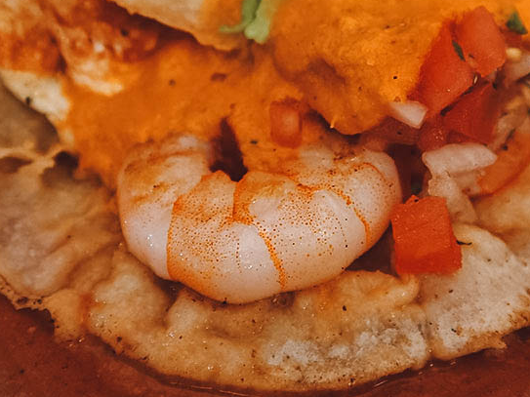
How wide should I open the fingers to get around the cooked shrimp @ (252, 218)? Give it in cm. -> Best guess: 2.1 cm.
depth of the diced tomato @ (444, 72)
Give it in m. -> It's 0.137 m away.
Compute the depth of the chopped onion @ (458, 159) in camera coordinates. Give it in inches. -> Estimated at 5.7 in.
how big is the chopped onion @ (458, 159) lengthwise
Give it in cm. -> Around 1.3 cm, longest side.
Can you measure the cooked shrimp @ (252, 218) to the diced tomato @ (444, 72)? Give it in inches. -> approx 1.5 in
